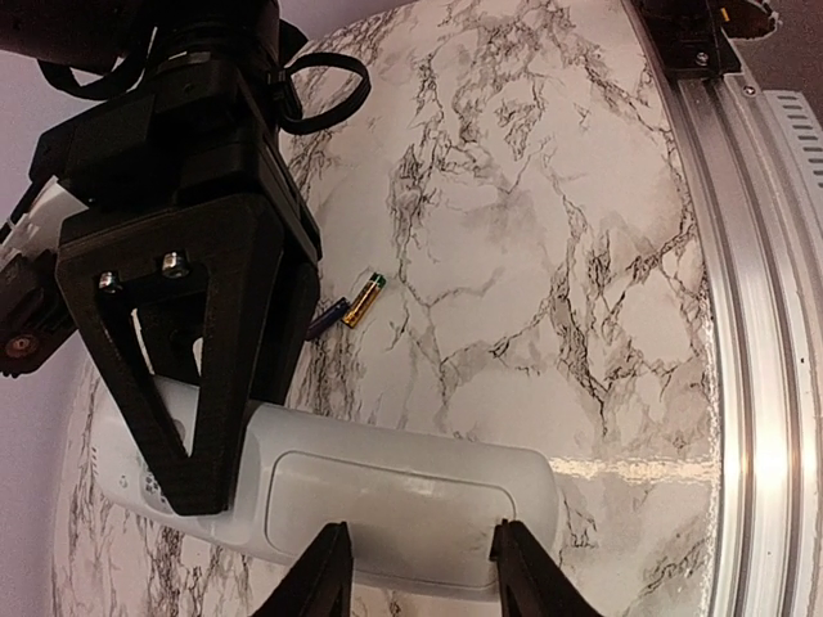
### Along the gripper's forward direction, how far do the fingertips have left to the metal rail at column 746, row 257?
Around 0.142 m forward.

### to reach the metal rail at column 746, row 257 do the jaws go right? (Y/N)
Y

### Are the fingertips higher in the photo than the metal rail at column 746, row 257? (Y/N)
N.

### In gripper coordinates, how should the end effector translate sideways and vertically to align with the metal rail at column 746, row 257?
Move the gripper 0.195 m right and 0.035 m up.

